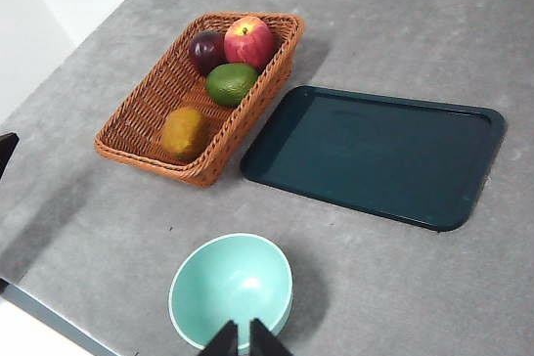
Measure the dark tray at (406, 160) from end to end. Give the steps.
Real span ~ 26.5 cm
Opposite edges: (270, 119), (485, 175)
Apparent span = sqrt((485 - 270)**2 + (175 - 119)**2) = 222 px
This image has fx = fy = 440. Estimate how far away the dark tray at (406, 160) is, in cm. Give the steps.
Depth = focal length * real span / apparent span = 440 * 26.5 / 222 = 52.5 cm
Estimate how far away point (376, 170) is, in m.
0.487
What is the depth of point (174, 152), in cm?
55.4
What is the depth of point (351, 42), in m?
0.625
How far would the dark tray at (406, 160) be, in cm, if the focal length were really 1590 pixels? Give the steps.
Depth = focal length * real span / apparent span = 1590 * 26.5 / 222 = 189.8 cm
